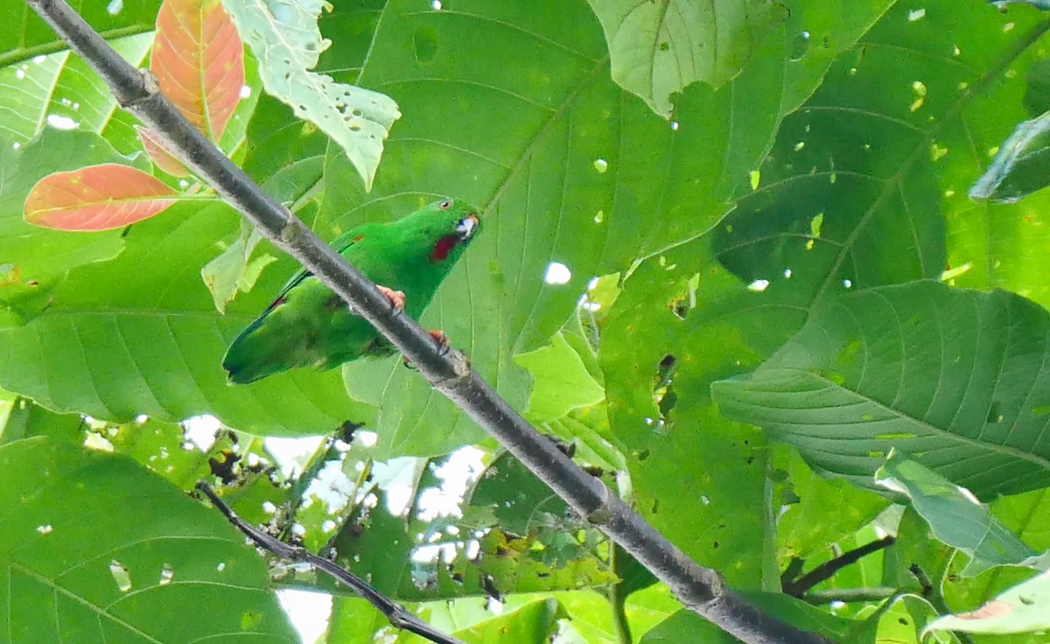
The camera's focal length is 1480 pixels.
The distance between the lens and point (x=1, y=549) is 988 mm.
The distance between the lens and the green leaf at (x=955, y=516) is 740 mm.
The distance between the lens and point (x=563, y=220) is 883 mm.
The distance between the lens and the pink-tinged leaf at (x=96, y=199) is 713 mm.
The distance between the lens and point (x=867, y=225) is 928 mm.
The distance between the lens and point (x=203, y=32) is 677 mm.
In the real scene, the pink-tinged leaf at (x=96, y=199) and the green leaf at (x=955, y=516) are separated by 449 mm, point to point.
